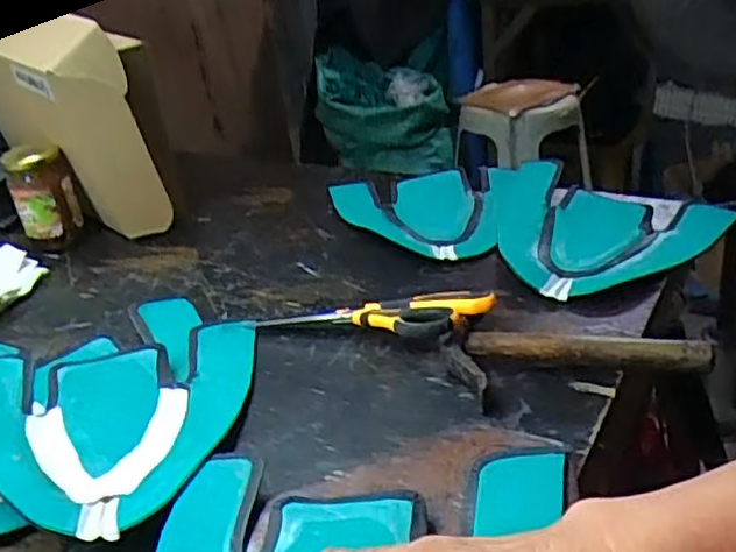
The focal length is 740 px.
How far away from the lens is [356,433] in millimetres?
498

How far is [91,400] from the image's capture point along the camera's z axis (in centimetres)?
52.4

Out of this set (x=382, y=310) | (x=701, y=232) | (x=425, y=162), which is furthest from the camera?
(x=425, y=162)

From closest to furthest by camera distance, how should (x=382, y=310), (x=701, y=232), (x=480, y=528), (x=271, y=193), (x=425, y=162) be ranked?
(x=480, y=528), (x=382, y=310), (x=701, y=232), (x=271, y=193), (x=425, y=162)

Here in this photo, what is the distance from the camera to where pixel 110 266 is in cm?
78.8

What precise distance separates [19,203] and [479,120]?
118.0 cm

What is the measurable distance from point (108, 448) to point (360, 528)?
0.186m

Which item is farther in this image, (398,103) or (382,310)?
(398,103)

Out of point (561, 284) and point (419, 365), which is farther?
point (561, 284)

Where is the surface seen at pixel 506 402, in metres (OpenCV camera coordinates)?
(0.094, 0.086, 0.502)

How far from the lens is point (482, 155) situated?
182.7 cm

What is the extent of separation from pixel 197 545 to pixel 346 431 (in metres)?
0.134

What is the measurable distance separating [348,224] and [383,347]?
0.763 ft

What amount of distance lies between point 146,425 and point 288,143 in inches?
89.46

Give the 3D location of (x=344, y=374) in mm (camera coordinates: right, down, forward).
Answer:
(-18, 75, 563)

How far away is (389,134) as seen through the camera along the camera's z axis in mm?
2102

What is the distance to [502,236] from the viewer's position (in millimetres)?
698

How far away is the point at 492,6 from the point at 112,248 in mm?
1660

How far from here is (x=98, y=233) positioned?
882 mm

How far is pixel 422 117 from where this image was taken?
2.116 metres

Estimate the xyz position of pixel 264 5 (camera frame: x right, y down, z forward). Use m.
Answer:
(-0.342, -0.900, 2.473)

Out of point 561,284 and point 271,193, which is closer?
point 561,284

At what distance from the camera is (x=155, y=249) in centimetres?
81.1
